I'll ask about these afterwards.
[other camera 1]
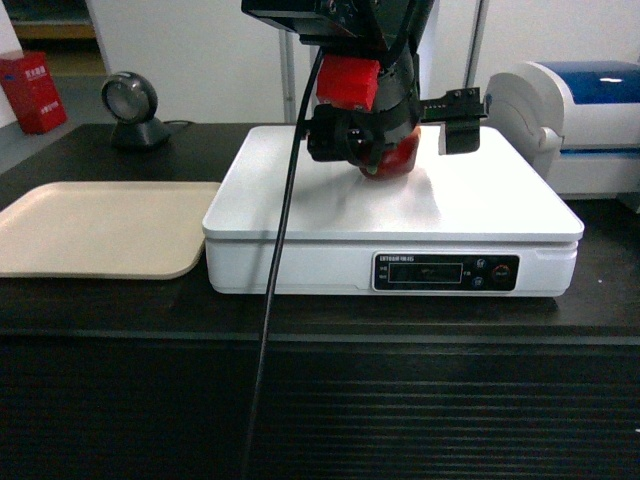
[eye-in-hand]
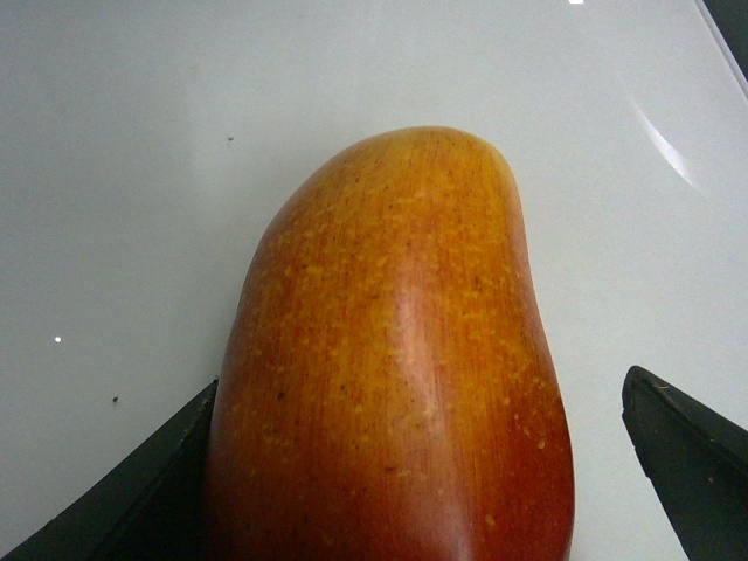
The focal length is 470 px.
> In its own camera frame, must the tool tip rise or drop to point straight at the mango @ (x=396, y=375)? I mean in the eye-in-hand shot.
Up, in the image.
